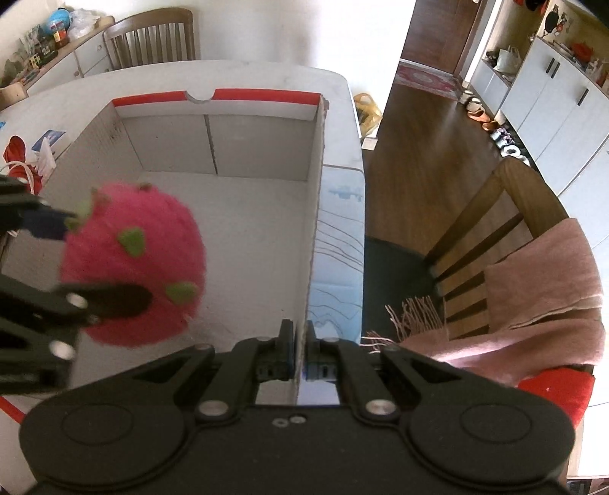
closer one? the surface at (504, 214) / the surface at (199, 276)
Answer in a sentence.
Answer: Between the surface at (199, 276) and the surface at (504, 214), the nearer to the camera turns out to be the surface at (199, 276).
Are the camera and the surface at (487, 97) separated by more than 400 cm? Write 1 for yes and 0 for no.
Answer: 0
Find the distance between the surface at (114, 369) and the camera. Use centimeters. No need to be exact. Answer in a sentence.
Answer: The range from the camera to the surface at (114, 369) is 18 cm.
